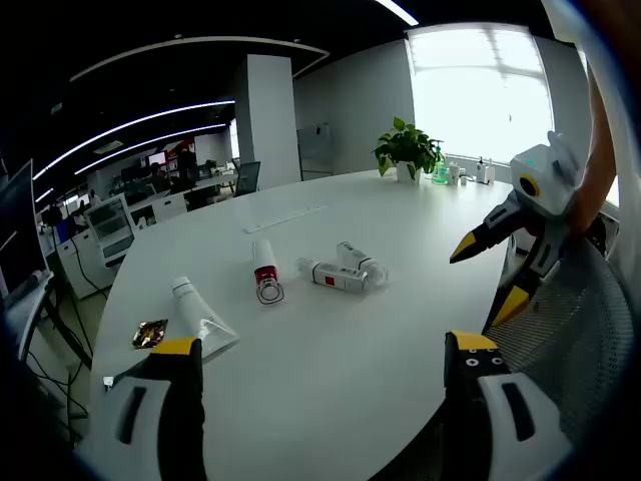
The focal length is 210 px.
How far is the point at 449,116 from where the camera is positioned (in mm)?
1864

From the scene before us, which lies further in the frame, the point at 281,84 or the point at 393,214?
the point at 281,84

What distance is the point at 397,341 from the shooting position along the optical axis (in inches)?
8.45

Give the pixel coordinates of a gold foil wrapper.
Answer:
(150, 334)

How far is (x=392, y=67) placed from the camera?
6.951 feet

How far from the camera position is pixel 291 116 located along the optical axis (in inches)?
101.00

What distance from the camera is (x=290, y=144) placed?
2708mm

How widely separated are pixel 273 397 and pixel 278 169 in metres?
2.868

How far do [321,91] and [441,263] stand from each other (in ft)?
13.876

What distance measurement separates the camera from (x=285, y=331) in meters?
0.247

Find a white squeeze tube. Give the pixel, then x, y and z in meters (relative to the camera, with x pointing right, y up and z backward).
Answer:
(203, 314), at (-0.181, -0.111, -0.268)

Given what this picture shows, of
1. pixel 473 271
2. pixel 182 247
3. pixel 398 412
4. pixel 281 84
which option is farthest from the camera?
pixel 281 84

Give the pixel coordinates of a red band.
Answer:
[266,273]

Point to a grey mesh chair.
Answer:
[571, 331]

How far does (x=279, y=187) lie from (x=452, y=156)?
207.0 centimetres

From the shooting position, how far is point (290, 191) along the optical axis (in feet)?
3.152

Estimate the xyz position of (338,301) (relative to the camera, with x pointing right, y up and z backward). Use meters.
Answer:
(0.020, -0.085, -0.290)

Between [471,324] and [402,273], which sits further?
[402,273]

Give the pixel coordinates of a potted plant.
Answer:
(405, 148)

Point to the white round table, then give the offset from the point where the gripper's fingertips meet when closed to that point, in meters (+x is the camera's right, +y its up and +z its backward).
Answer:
[401, 214], offset (0.223, 0.124, -0.449)

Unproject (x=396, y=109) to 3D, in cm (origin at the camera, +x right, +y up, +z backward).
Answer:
(99.4, 180.3, -238.8)

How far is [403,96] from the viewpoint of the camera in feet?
7.271

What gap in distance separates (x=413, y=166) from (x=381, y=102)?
2318 millimetres
